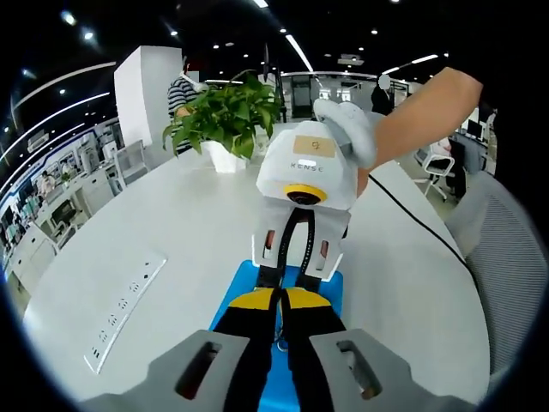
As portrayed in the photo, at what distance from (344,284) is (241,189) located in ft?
1.210

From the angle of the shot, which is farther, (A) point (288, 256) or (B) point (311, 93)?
(B) point (311, 93)

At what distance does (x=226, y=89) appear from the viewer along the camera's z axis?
47.9 centimetres

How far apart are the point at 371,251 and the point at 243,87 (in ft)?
1.893

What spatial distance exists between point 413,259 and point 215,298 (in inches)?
12.54

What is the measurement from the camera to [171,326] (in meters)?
0.176

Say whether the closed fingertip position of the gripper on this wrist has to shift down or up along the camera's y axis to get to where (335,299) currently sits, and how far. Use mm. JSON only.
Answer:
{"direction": "down", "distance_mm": 38}

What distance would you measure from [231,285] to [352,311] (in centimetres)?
15.3

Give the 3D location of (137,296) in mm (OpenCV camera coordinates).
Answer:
(-238, 153, 209)

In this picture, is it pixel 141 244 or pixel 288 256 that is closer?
pixel 288 256

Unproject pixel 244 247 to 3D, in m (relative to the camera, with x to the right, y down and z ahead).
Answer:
(-0.058, 0.072, 0.308)

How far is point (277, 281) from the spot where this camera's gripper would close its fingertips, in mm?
40

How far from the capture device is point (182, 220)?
0.394 metres

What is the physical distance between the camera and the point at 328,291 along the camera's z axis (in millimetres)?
175

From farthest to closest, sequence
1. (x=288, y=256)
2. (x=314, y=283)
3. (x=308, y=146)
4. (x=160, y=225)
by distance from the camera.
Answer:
1. (x=160, y=225)
2. (x=288, y=256)
3. (x=314, y=283)
4. (x=308, y=146)

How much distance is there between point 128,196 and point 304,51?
542.7 centimetres

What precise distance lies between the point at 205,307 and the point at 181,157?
97.8cm

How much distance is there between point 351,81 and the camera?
4.501 metres

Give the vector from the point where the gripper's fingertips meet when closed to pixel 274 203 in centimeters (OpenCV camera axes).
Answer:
(-0.7, -6.1, 4.9)

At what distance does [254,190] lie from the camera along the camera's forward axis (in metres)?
0.482

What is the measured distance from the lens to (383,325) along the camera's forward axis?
0.160 m

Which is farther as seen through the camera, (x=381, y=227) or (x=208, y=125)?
(x=208, y=125)

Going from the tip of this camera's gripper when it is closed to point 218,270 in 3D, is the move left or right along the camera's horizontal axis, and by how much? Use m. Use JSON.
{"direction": "left", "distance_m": 0.099}

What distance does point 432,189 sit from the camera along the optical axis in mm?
1755

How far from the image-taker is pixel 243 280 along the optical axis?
0.202 m

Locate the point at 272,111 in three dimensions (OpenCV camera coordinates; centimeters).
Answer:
(-1.7, -28.5, 49.0)

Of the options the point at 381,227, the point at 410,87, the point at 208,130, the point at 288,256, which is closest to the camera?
the point at 288,256
